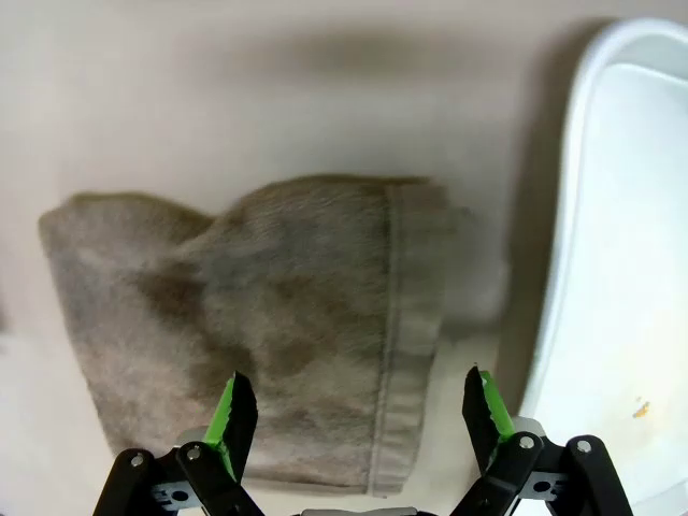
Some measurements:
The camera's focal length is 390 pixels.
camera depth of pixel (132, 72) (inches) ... 4.8
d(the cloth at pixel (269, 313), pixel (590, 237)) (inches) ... 5.2
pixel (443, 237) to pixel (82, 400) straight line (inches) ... 8.5
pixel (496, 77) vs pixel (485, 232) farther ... pixel (485, 232)
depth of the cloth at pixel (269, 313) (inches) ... 5.6
